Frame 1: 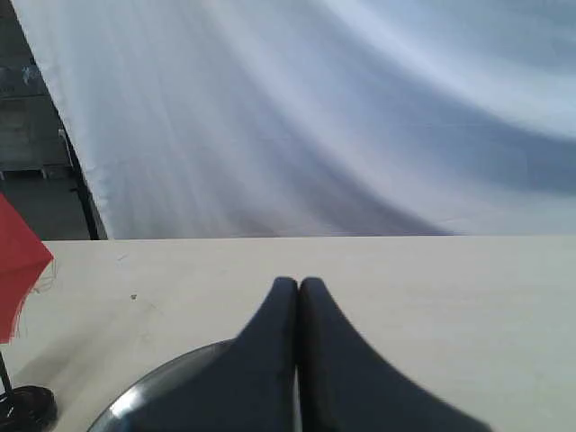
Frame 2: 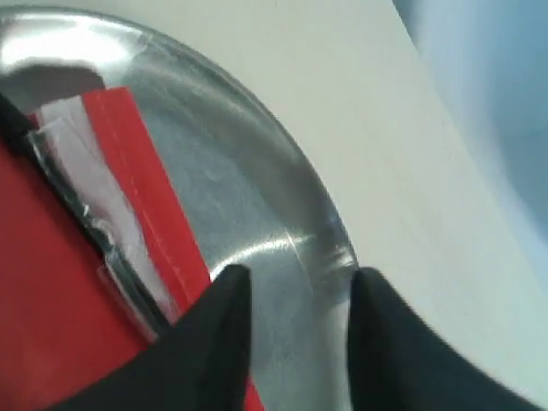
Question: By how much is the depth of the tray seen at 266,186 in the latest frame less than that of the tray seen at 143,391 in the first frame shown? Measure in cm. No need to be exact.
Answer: 15 centimetres

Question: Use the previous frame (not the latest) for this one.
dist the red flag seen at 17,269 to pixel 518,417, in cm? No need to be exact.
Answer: 44 centimetres

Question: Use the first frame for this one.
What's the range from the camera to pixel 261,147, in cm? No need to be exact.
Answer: 116 centimetres

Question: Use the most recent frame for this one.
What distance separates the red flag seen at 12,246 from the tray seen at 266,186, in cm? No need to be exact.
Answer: 13 centimetres

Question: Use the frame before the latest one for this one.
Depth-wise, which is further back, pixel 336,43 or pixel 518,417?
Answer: Pixel 336,43

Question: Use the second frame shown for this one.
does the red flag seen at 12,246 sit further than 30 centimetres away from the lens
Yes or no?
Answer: No

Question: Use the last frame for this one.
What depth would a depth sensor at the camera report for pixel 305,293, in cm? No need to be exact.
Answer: 27 centimetres

